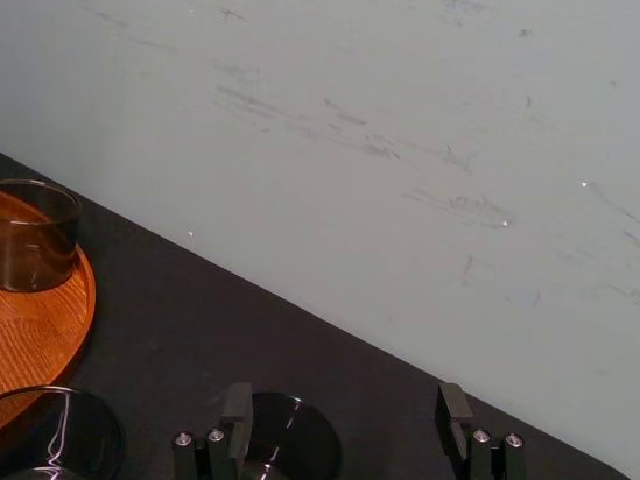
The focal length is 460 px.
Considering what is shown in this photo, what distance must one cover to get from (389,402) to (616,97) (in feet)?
0.912

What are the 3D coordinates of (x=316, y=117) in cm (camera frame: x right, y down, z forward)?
(-0.3, -10.4, 39.4)

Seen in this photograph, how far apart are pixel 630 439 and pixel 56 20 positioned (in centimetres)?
65.2

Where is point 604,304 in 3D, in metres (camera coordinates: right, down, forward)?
(0.227, 0.052, 0.358)

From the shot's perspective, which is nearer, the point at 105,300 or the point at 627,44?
the point at 627,44

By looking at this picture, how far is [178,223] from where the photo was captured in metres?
0.471

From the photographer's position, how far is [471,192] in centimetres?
36.8

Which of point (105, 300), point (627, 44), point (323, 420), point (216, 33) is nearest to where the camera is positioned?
point (323, 420)

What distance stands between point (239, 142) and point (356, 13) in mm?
148

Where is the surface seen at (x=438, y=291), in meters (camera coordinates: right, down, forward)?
(0.105, 0.046, 0.401)

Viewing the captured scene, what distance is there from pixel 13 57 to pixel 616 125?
1.830 ft

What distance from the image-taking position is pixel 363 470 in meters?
0.295

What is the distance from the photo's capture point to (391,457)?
312 millimetres

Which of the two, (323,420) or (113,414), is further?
(323,420)

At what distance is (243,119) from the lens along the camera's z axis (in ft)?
1.368

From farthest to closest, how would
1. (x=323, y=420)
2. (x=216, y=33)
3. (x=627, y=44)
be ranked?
(x=216, y=33) → (x=627, y=44) → (x=323, y=420)

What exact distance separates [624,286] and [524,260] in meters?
0.076

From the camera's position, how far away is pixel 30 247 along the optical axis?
31.9 cm

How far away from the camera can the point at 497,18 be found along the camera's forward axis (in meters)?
0.327

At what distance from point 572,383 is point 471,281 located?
126 mm

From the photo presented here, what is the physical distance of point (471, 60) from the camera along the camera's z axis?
340mm

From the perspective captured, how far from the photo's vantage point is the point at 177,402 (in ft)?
0.965
